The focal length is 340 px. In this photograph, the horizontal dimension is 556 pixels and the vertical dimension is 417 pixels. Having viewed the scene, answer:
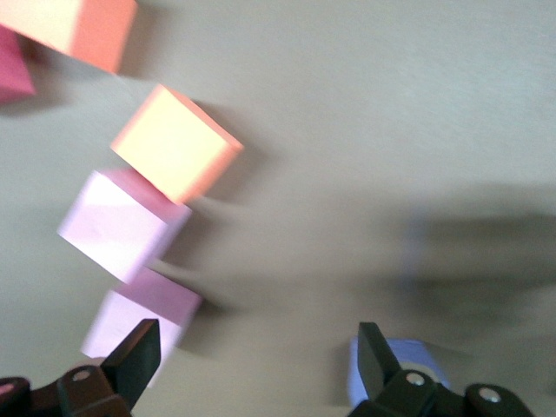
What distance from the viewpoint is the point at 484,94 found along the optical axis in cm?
27.0

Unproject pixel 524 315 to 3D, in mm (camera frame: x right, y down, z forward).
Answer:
(218, 93, 299)

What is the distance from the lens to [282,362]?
0.322 m

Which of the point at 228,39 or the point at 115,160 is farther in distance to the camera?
the point at 115,160

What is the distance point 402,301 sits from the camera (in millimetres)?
304

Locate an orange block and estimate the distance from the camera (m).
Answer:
(177,144), 0.235 m

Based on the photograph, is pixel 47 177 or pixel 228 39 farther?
pixel 47 177

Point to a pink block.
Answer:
(139, 318)

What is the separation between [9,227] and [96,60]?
0.184 metres

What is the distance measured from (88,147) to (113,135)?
27 mm

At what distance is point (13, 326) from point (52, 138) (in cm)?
19.6

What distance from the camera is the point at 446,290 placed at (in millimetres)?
300

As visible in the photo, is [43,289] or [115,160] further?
[43,289]

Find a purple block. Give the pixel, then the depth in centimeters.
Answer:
(417, 353), 28.5 centimeters

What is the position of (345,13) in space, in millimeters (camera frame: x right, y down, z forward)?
(52, -159, 267)

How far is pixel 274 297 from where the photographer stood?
0.312 m

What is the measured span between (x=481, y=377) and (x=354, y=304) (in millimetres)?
139

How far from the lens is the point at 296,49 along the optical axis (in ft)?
0.898

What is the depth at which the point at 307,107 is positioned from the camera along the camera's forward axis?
0.922ft

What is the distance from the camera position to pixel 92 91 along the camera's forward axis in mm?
291
